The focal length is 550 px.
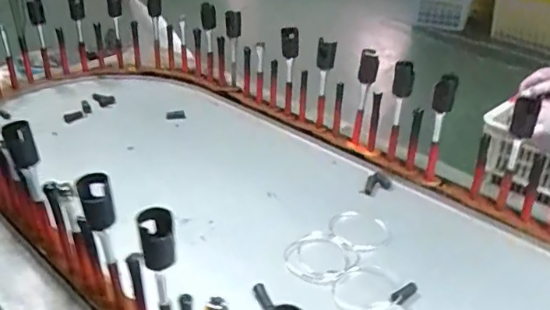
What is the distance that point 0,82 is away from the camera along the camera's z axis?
5.326 feet

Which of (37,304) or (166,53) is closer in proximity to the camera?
(37,304)

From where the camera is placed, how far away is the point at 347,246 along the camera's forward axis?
1.000 m

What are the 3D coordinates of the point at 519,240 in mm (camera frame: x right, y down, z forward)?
(450, 157, 1012)

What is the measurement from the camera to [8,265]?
0.915 metres

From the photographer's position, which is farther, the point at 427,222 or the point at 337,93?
the point at 337,93

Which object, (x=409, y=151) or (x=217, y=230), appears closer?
(x=217, y=230)

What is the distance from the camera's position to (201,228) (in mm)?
1044

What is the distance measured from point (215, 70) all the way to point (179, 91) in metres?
0.133

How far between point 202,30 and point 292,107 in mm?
321

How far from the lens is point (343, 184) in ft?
3.799

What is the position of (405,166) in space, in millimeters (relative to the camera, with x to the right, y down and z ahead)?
(282, 24, 1189)

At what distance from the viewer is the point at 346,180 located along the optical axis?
1168 mm

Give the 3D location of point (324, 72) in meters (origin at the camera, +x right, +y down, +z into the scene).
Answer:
(0.114, -0.189, 1.264)

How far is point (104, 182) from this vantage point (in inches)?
28.41

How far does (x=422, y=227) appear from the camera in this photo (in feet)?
3.398

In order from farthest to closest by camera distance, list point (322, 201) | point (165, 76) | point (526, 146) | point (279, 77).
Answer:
1. point (165, 76)
2. point (279, 77)
3. point (322, 201)
4. point (526, 146)

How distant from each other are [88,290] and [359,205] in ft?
1.743

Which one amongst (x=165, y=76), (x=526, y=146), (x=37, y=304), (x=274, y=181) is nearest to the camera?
(x=37, y=304)

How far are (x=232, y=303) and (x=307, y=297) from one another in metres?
0.160

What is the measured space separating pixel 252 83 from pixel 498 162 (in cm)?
63.2

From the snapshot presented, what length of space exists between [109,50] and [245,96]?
24.93 inches

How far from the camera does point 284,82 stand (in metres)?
1.368
